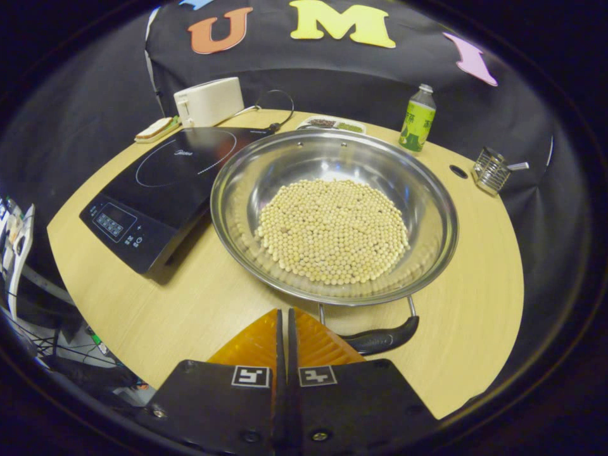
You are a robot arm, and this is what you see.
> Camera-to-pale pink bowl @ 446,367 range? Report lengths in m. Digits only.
not in view
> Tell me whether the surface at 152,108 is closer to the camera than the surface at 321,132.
no
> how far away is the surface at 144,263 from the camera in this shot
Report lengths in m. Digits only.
0.167
